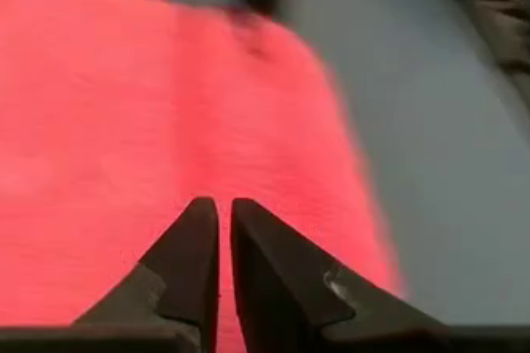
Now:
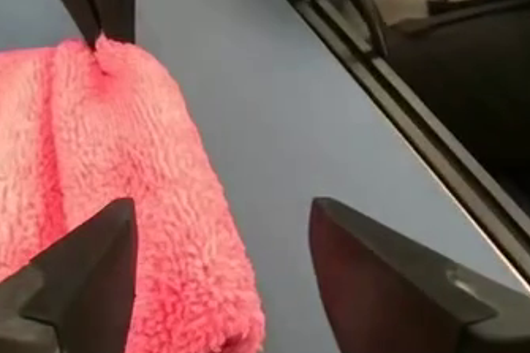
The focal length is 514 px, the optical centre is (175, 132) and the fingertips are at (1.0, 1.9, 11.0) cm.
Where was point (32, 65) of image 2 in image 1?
[175, 24]
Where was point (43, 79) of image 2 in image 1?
[187, 43]
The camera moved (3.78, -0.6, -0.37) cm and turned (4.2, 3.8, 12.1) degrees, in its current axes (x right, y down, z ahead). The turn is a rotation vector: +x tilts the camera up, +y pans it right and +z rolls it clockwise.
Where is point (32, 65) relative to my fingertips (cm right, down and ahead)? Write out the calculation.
Same point in image 1: (175, 24)
Lens distortion: small
With the camera's turn undone = (175, 24) rotated by (-4.2, -3.8, -12.1) degrees = (123, 68)
Parallax in x = 123 − 32 = 91 px
Pixels from centre = 123 − 175 = -52 px
Depth = (focal length × move right − pixels from centre × move ahead) ÷ parallax = (514 × 3.78 − (-52) × (-0.37)) ÷ 91 = (1942.92 − 19.24) ÷ 91 = 1923.68 ÷ 91 = 21.1 cm
Right of the camera = (x − centre x) × depth ÷ focal length = (32 − 175) × 21.1 ÷ 514 = -5.9 cm
Down from the camera = (y − centre y) × depth ÷ focal length = (65 − 132) × 21.1 ÷ 514 = -2.8 cm
From the fingertips = (right, down, depth) − fingertips = (-5.9, -2.8, 21.1) − (1.0, 1.9, 11.0) = (-6.9, -4.7, 10.1) cm
Between the fingers? no
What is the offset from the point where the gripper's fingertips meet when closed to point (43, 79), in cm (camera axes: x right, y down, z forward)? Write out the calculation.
Same point in image 1: (187, 43)
Lens distortion: small
With the camera's turn undone = (187, 43) rotated by (-4.2, -3.8, -12.1) degrees = (138, 84)
Parallax in x = 138 − 43 = 95 px
Pixels from centre = 138 − 175 = -37 px
Depth = (focal length × move right − pixels from centre × move ahead) ÷ parallax = (514 × 3.78 − (-37) × (-0.37)) ÷ 95 = (1942.92 − 13.69) ÷ 95 = 1929.23 ÷ 95 = 20.3 cm
Right of the camera = (x − centre x) × depth ÷ focal length = (43 − 175) × 20.3 ÷ 514 = -5.2 cm
Down from the camera = (y − centre y) × depth ÷ focal length = (79 − 132) × 20.3 ÷ 514 = -2.1 cm
From the fingertips = (right, down, depth) − fingertips = (-5.2, -2.1, 20.3) − (1.0, 1.9, 11.0) = (-6.2, -4.0, 9.3) cm
Between the fingers? no
